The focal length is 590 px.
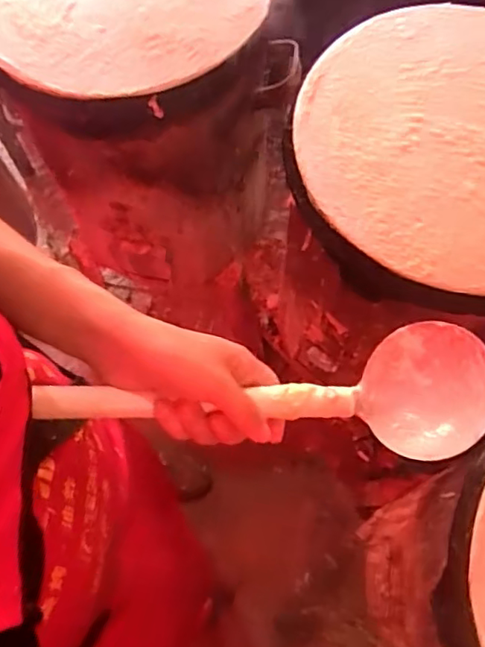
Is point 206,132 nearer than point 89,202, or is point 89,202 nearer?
point 206,132

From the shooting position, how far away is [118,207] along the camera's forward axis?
0.88 meters

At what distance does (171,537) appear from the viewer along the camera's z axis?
2.430 ft

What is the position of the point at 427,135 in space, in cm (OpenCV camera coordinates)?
(19.9, -20.2, 63.4)

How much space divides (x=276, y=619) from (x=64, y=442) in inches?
37.51

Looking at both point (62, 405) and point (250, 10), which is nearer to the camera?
point (62, 405)

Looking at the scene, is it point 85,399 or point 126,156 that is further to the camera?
point 126,156

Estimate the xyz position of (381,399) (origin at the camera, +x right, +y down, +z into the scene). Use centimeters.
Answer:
(10.3, 5.6, 42.7)

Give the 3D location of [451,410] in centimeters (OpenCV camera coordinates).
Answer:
(14.6, 6.1, 40.6)

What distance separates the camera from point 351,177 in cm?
62.4

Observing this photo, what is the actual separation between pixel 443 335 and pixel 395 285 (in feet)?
0.64

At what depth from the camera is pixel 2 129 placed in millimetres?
1390

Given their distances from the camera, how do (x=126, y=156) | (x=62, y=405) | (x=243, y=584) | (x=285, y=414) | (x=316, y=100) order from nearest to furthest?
(x=62, y=405) → (x=285, y=414) → (x=316, y=100) → (x=126, y=156) → (x=243, y=584)

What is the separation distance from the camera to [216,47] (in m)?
0.68

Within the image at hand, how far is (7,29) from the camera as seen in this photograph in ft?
2.33

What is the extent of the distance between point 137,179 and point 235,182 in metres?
0.18

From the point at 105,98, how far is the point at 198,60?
114mm

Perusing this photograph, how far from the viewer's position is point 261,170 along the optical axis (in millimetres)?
979

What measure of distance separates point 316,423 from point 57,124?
0.91 meters

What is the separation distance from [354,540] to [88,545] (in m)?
0.91

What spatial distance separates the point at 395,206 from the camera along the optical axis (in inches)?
23.92

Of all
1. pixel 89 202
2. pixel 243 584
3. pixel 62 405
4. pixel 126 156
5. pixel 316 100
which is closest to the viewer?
pixel 62 405

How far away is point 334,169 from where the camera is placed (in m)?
0.63
